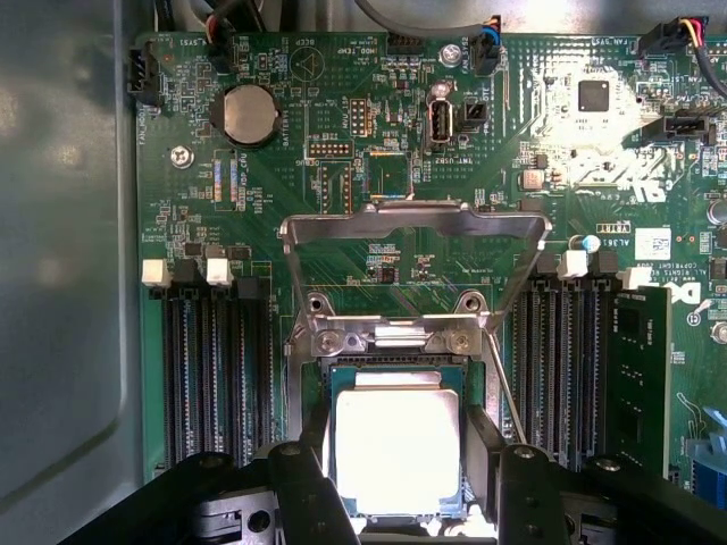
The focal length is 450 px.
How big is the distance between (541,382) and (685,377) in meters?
0.056

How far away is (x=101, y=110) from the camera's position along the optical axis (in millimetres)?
141

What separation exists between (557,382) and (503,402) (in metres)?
0.020

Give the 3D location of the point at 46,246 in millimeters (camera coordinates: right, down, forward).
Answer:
(-82, -8, 115)

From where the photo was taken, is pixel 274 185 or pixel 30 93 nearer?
pixel 30 93

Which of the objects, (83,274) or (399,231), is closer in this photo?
(83,274)

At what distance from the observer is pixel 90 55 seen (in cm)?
13.4

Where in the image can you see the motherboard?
[636,148]

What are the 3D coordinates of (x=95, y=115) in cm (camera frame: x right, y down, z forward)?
(-8.3, -5.1, 13.7)

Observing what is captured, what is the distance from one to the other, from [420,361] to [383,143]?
0.078 metres

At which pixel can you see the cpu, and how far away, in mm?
(399,449), 150 mm

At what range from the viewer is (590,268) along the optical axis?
14.6 centimetres

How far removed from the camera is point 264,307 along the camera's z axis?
0.519 feet

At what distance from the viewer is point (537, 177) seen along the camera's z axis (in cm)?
15.9

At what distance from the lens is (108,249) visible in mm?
145

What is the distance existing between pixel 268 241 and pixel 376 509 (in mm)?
99

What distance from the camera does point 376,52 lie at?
0.158 meters

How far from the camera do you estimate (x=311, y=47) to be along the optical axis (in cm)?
15.7

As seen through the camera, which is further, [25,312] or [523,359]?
[523,359]
